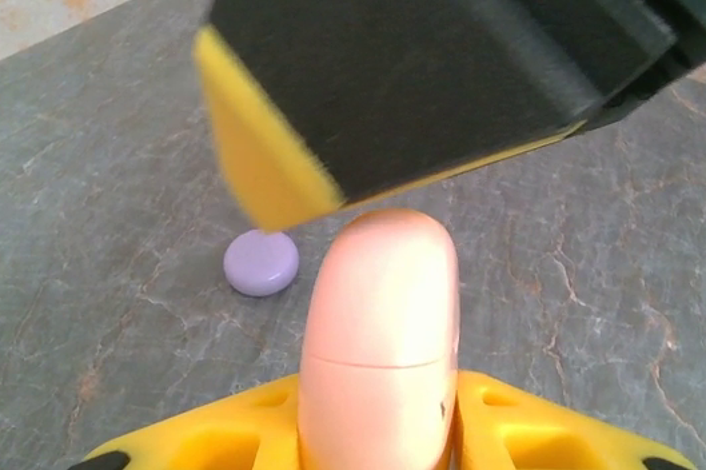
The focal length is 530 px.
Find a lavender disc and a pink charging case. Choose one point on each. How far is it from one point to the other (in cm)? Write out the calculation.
Lavender disc: pixel (260, 263), depth ≈ 34.0 cm
Pink charging case: pixel (382, 335), depth ≈ 7.1 cm
Offset in the image plane ≈ 7.9 cm
Depth offset = 34.0 - 7.1 = 26.9 cm
Straight-line distance = sqrt(offset in the image plane^2 + depth offset^2) = sqrt(7.9^2 + 26.9^2) = 28.0 cm
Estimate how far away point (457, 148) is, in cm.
6.8
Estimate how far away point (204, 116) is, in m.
0.466
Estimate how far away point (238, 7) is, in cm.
7.7
